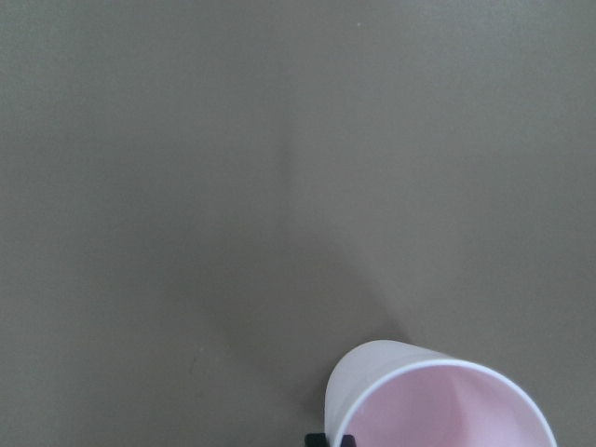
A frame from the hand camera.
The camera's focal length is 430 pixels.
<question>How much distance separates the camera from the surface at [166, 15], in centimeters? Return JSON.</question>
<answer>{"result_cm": 23.2}</answer>
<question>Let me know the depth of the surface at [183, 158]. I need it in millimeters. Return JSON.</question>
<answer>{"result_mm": 225}</answer>
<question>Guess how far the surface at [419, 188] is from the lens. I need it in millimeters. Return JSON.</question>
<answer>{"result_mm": 225}</answer>
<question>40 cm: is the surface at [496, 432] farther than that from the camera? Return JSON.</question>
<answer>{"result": false}</answer>
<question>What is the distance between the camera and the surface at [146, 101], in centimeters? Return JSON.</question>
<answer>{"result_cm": 22.8}</answer>
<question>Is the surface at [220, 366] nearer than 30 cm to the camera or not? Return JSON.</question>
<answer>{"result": true}</answer>
